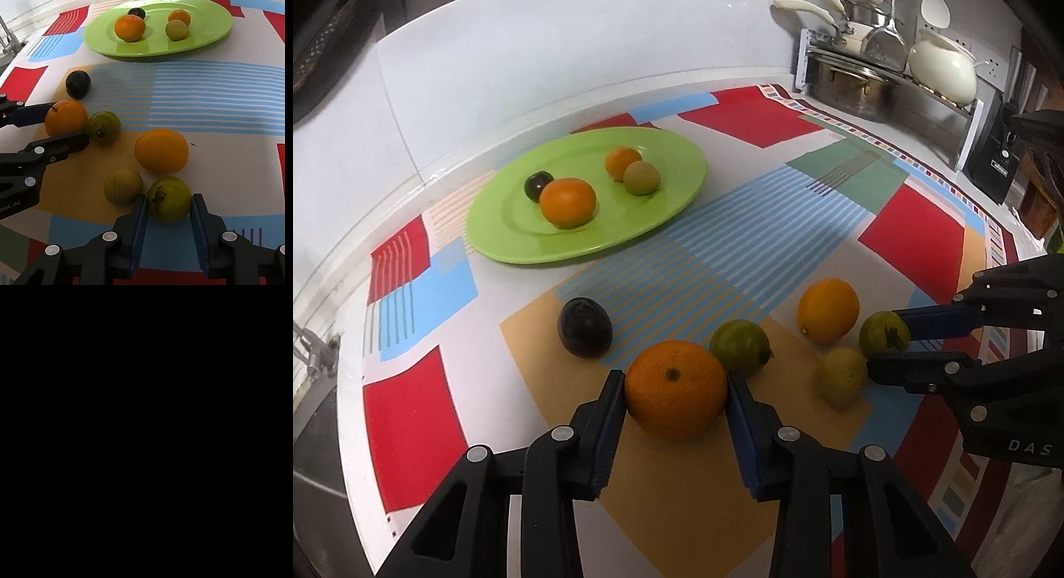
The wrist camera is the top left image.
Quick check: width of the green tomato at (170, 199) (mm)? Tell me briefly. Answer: My estimate is 26 millimetres.
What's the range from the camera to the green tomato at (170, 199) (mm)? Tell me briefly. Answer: 106 millimetres.
